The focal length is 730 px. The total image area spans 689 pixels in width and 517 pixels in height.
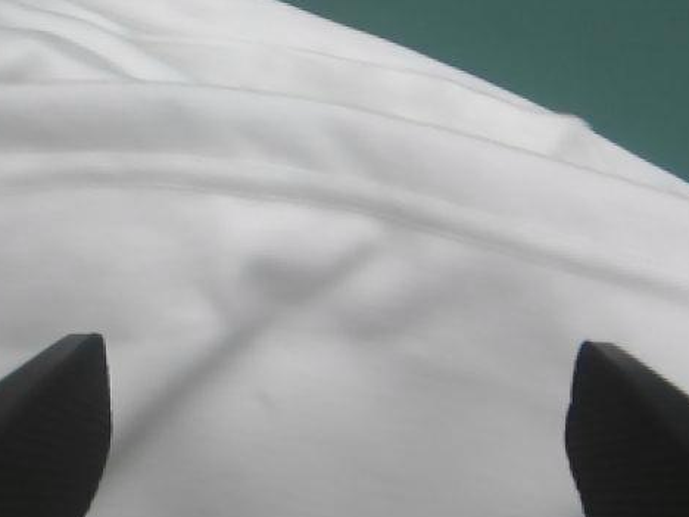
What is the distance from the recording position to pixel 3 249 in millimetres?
219

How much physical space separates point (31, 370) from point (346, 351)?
127mm

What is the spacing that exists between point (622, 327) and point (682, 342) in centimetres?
2.1

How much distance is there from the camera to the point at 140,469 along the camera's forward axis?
0.217 m

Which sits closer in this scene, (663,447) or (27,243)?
(663,447)

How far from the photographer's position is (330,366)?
0.719 feet

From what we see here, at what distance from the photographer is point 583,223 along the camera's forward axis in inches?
9.71

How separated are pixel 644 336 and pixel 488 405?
61 millimetres

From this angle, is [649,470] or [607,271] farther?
[607,271]

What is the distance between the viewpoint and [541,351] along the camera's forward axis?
234mm

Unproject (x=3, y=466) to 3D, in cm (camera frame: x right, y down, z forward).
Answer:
(-4.0, 2.4, 8.8)

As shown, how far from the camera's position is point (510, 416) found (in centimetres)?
22.3

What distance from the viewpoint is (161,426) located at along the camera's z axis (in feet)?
0.708

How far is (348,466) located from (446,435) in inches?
1.18

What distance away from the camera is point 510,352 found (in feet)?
0.758

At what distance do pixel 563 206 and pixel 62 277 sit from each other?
0.532 ft

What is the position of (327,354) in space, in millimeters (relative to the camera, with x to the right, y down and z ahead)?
(-5, 28, 220)

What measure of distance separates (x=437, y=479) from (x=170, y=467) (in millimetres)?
77

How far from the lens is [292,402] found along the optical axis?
0.706 ft

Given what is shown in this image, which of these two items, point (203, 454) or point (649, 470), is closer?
point (649, 470)

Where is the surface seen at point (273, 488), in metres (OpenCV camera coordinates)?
(-0.020, 0.065, 0.214)
